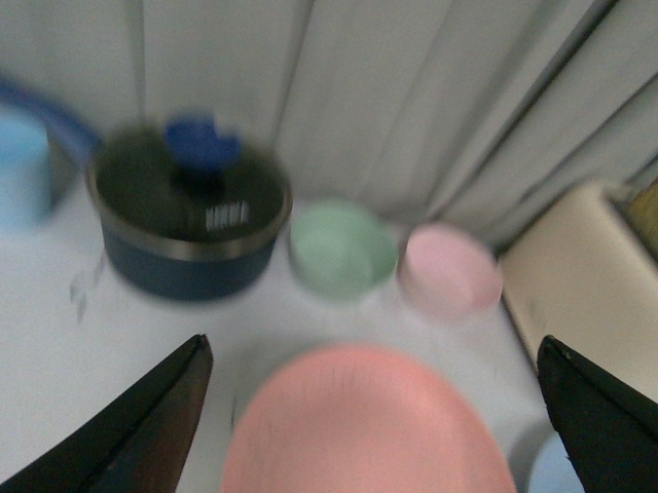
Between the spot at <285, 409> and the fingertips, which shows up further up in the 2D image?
the fingertips
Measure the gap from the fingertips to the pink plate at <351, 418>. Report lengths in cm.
27.1 cm
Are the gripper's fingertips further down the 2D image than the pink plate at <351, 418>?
no
